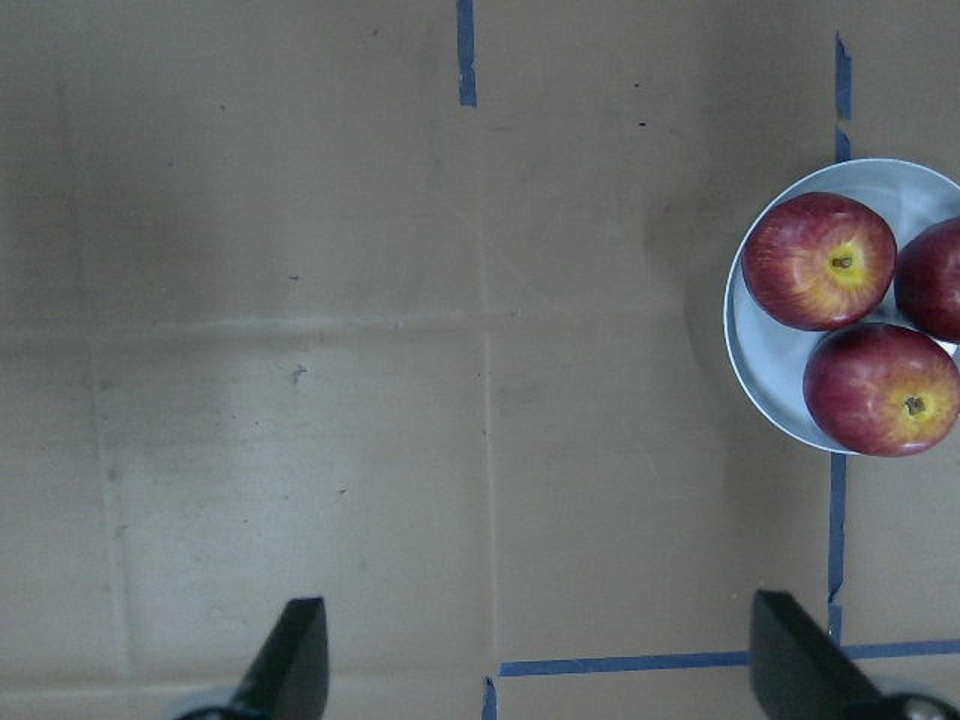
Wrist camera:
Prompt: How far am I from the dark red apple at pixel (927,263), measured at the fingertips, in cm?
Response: 35.5cm

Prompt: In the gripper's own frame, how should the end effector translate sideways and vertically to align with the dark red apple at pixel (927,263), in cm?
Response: right: 24.1cm / up: 9.1cm

